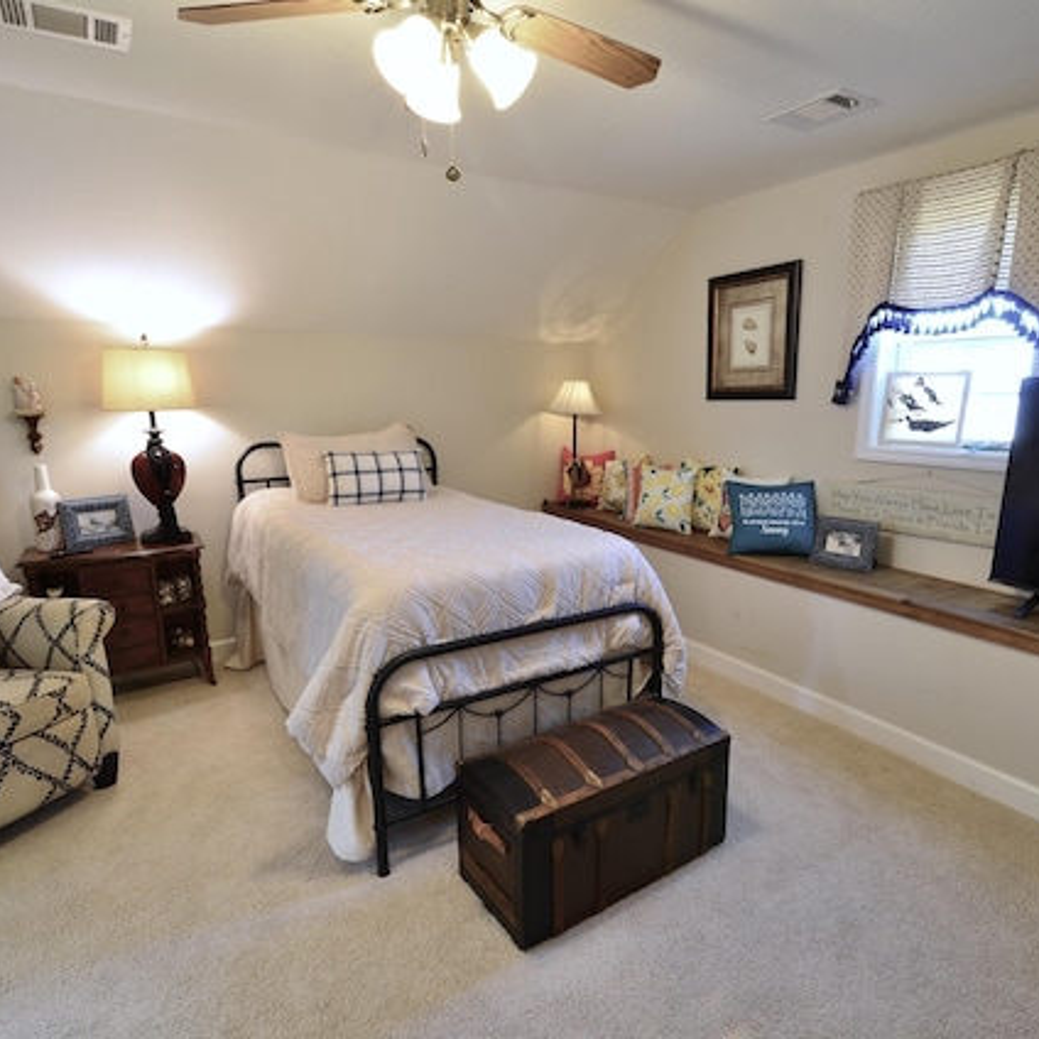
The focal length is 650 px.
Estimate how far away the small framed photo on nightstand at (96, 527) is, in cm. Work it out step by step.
Edges: (59, 528), (131, 516)
Physical span ≈ 33.0 cm
Span in pixels = √((131 - 59)² + (528 - 516)²) = 73 px
Distance from the camera = focal length × physical span / span in pixels = 650 × 33.0 / 73 = 293.8 cm
